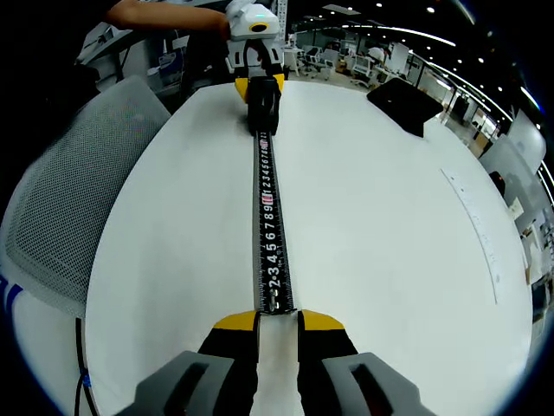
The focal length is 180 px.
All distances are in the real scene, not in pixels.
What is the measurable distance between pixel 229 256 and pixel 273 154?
0.132 m

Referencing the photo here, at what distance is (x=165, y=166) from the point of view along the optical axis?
20.4 cm

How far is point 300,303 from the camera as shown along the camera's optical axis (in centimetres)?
13.0

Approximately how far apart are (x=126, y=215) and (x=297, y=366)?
0.228 meters

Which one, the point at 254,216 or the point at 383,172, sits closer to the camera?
the point at 254,216

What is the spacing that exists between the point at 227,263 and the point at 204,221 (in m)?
0.048

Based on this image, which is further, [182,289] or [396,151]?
[396,151]

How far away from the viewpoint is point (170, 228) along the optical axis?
0.156 m

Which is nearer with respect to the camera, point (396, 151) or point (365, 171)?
point (365, 171)

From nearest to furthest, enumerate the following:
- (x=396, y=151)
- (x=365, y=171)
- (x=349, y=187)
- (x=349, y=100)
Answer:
(x=349, y=187), (x=365, y=171), (x=396, y=151), (x=349, y=100)

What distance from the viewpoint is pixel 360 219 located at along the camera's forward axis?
0.177 meters

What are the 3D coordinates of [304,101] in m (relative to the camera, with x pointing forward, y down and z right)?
(0.343, -0.263, 0.055)

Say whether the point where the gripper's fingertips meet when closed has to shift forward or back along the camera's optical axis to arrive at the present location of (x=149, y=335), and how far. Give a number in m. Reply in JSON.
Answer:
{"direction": "back", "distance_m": 0.026}

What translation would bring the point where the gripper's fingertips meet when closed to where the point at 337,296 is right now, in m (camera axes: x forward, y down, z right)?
(0.009, 0.000, 0.043)

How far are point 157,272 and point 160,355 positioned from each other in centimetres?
7.4

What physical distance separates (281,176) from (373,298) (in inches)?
6.15

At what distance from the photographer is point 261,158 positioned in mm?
206

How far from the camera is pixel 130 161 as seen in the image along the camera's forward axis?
0.227 metres

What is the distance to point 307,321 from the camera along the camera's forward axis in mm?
89

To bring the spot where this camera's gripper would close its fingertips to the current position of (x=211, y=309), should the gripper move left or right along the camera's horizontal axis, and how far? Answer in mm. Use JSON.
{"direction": "left", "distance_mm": 56}

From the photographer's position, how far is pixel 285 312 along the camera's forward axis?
116 millimetres

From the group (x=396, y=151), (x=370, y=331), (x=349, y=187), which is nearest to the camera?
(x=370, y=331)

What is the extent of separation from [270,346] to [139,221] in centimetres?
17.6

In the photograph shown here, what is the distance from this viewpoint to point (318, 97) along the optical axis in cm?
37.2

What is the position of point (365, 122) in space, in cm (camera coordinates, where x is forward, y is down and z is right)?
(31.7, -20.7, 18.2)

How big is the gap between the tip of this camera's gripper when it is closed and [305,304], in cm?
1.7

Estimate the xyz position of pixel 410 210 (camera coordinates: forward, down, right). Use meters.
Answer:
(0.193, -0.013, 0.169)
